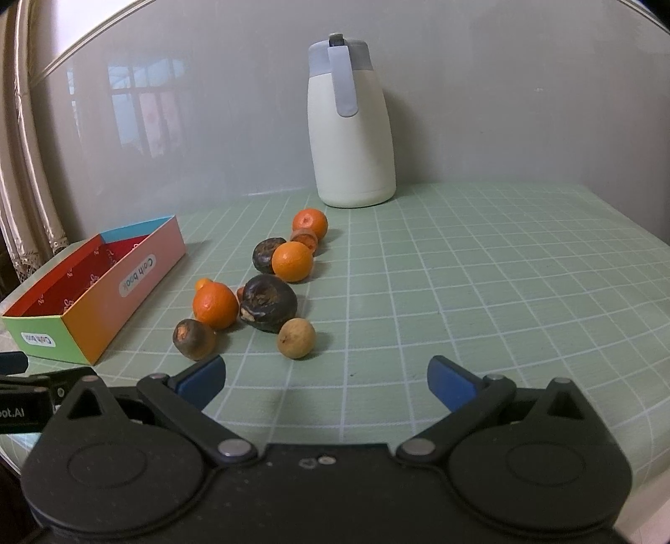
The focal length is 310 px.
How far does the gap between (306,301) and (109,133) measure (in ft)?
2.145

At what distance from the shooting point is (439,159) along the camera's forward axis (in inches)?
19.70

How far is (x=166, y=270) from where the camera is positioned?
13.81 inches

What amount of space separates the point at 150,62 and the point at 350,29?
40.4cm

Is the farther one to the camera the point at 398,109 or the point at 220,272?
the point at 398,109

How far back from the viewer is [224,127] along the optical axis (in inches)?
19.92

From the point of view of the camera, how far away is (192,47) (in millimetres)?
421

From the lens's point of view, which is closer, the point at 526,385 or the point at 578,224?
the point at 526,385

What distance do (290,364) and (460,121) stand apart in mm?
501

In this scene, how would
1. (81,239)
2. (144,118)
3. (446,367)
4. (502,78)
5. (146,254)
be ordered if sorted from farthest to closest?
(81,239), (144,118), (502,78), (146,254), (446,367)

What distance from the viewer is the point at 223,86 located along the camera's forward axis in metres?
0.464

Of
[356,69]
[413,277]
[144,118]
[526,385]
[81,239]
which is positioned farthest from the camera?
[81,239]

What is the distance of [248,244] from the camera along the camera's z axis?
15.40 inches

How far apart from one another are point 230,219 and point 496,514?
52.2 cm

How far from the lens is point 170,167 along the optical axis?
55.5 centimetres

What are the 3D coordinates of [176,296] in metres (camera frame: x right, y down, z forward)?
(-0.160, 0.011, 0.303)

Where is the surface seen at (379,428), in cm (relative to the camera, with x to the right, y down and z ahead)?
(2.6, 7.4, 14.7)

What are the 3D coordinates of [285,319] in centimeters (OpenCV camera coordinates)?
(-3.1, 2.4, 22.2)

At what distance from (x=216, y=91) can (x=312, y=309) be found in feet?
1.578

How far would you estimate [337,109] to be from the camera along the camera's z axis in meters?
0.333

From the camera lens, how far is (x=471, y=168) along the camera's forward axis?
50.0 cm

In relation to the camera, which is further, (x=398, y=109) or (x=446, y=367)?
(x=398, y=109)

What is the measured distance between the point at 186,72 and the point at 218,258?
0.410 m
